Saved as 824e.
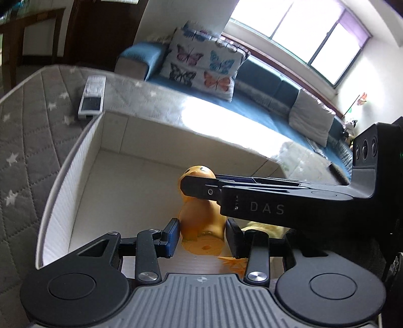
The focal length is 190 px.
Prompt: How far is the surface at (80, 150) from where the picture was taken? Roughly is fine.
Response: 151 mm

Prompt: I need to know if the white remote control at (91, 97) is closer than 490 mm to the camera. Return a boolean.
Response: true

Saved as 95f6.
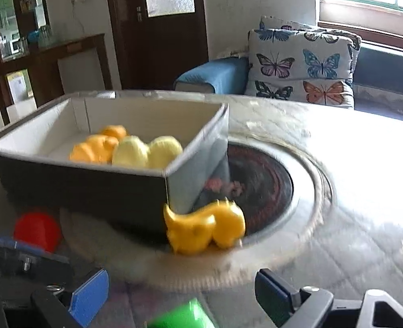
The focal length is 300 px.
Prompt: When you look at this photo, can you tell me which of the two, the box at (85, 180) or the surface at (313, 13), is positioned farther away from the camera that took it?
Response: the surface at (313, 13)

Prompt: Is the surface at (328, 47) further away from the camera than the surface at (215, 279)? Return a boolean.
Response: true

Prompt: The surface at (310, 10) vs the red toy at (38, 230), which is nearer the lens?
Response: the red toy at (38, 230)

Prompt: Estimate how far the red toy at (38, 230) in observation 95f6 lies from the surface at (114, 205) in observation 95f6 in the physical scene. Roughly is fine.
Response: 83 mm

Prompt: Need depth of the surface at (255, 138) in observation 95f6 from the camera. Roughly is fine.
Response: 462 mm

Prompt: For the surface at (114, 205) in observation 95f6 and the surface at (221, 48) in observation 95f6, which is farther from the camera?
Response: the surface at (221, 48) in observation 95f6

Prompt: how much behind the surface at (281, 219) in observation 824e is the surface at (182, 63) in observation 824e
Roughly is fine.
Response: 1150 mm

